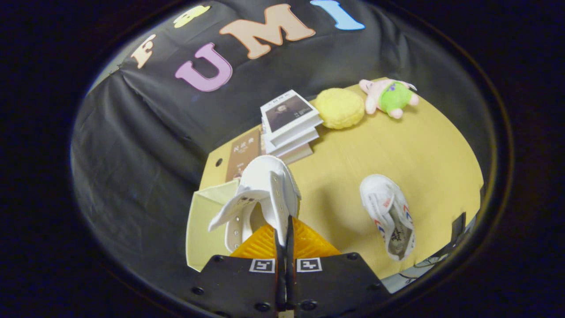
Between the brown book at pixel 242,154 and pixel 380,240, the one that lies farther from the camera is the brown book at pixel 242,154.
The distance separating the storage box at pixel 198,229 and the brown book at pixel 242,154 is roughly 0.358 metres.
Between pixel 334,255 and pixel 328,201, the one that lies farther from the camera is pixel 328,201.
